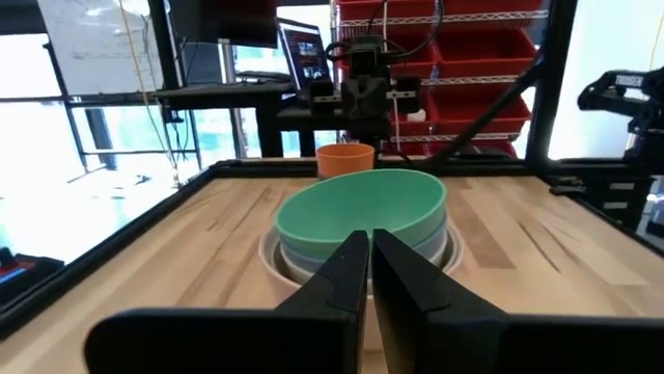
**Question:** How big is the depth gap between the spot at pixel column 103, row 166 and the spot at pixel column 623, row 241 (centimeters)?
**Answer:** It's 315.8 centimetres deeper.

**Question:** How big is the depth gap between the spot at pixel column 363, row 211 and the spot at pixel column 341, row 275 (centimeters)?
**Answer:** It's 29.4 centimetres deeper.

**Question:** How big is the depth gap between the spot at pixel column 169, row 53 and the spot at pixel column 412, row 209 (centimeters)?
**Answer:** It's 77.4 centimetres deeper.

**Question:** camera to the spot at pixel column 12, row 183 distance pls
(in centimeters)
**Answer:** Close to 355.2 centimetres.

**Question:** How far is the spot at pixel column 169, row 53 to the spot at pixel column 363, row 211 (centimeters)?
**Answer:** About 105.8 centimetres apart.

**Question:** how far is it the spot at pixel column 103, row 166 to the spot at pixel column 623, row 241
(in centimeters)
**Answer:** The distance is about 431.5 centimetres.

